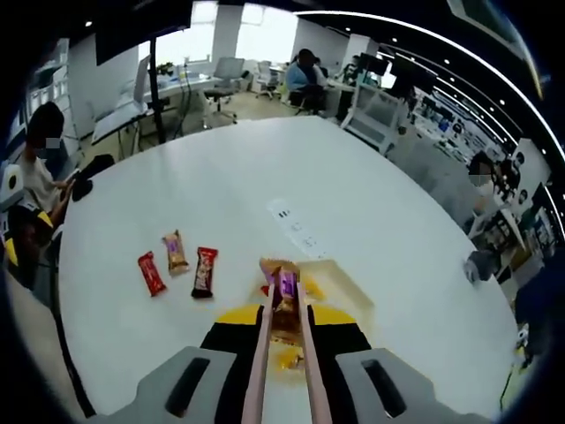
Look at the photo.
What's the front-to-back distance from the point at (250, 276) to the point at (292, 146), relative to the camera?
About 307 millimetres.
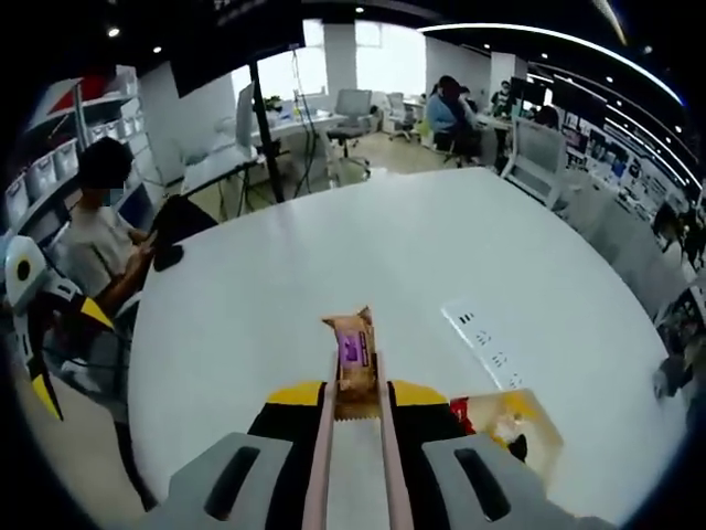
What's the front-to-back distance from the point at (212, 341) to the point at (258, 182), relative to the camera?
About 2211 millimetres.
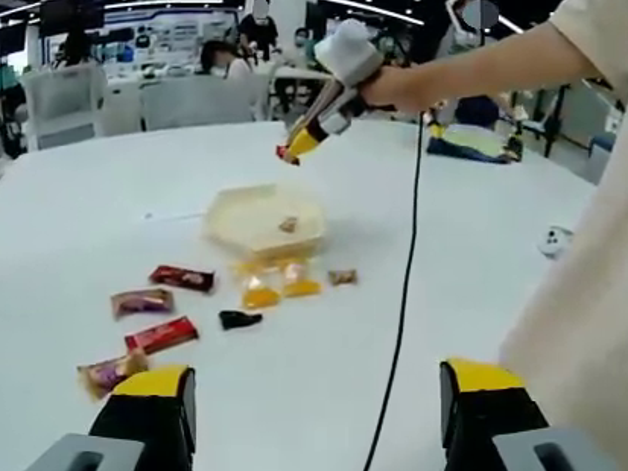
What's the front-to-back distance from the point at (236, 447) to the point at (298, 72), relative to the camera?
About 2900 millimetres.
